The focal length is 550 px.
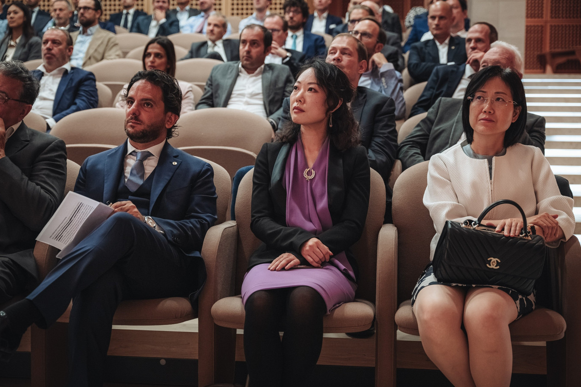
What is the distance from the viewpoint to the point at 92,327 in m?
1.52

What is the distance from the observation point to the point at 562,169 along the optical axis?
3.10 m

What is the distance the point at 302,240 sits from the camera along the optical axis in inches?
68.3

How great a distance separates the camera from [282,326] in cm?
161

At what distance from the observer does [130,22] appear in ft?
23.9

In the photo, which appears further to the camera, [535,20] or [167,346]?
[535,20]

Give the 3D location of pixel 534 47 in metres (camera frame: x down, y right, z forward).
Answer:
(-2.34, 3.91, 8.87)

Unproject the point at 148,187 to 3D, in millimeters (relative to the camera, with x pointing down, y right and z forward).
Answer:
(-22, -482, 1889)

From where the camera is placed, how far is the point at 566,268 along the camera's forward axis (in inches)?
62.9

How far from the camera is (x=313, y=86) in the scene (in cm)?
194

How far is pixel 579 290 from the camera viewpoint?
5.19ft

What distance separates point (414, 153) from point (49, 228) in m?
1.52

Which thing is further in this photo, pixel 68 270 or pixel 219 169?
pixel 219 169

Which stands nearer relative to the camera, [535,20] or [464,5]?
[464,5]

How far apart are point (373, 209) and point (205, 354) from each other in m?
0.73

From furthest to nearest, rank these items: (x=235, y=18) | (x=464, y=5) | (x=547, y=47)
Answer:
(x=547, y=47)
(x=235, y=18)
(x=464, y=5)

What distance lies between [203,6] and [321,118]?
4918mm

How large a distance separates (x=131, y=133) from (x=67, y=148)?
657mm

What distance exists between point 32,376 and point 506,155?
1662mm

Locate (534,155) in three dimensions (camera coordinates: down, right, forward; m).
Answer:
(-0.13, 0.80, 1.82)

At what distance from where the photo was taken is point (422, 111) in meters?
3.26

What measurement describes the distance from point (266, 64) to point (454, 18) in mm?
1925

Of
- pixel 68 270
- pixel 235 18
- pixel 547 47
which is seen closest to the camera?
pixel 68 270
